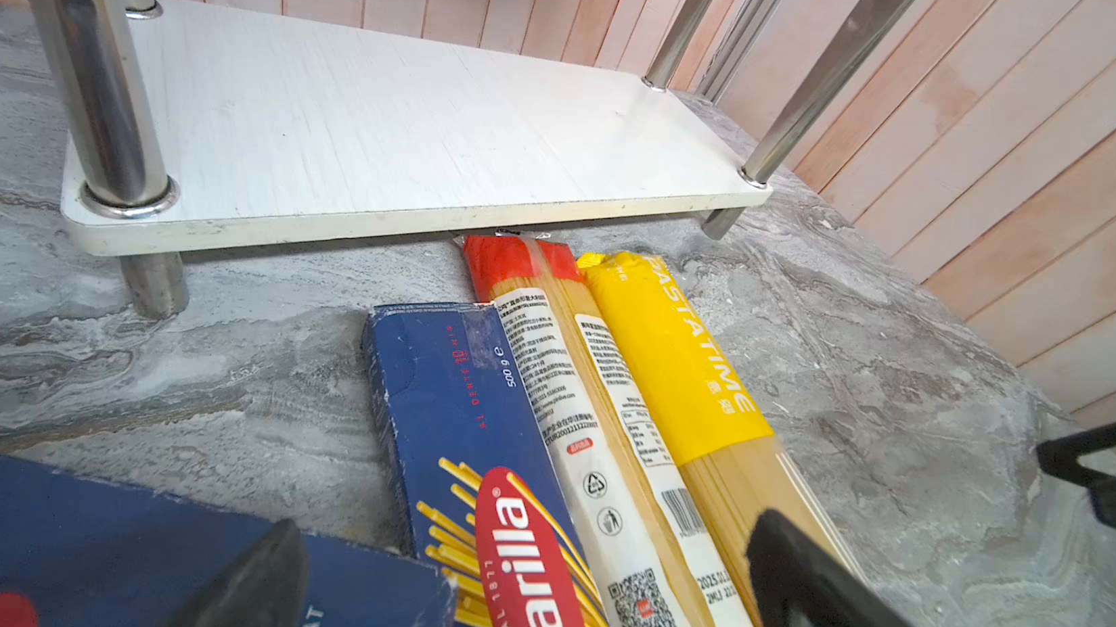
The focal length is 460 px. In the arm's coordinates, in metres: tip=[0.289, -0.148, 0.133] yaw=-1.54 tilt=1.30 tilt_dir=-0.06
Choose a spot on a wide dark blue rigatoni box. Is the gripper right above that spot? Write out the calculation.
Wide dark blue rigatoni box: pixel (66, 550)
Going straight down, the gripper lands at: (465, 612)
Offset right in the picture ≈ -0.099 m
Offset up in the picture ≈ 0.006 m
Picture right, in the arm's axes = (cos(yaw), sin(yaw)) = (cos(-1.54), sin(-1.54)) = (0.031, -1.000)
Picture up, in the arm's axes = (-sin(yaw), cos(yaw)) = (1.000, 0.031)
Move = offset right × picture right + offset up × picture up = -0.099 × (0.031, -1.000) + 0.006 × (1.000, 0.031) = (0.003, 0.099) m
Target = tip + move = (0.289, -0.148) + (0.003, 0.099) = (0.292, -0.049) m
Length of the move = √(0.003² + 0.099²) = 0.099 m
Lined up (within 0.02 m)? 0.099 ≥ 0.02, so no
